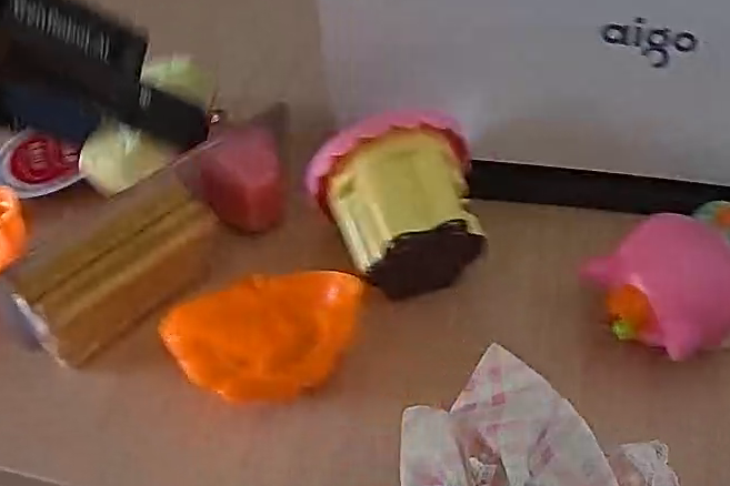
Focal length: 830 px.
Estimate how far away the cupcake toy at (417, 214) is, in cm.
26.8
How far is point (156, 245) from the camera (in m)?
0.252
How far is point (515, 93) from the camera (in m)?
0.274
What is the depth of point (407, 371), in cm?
25.7
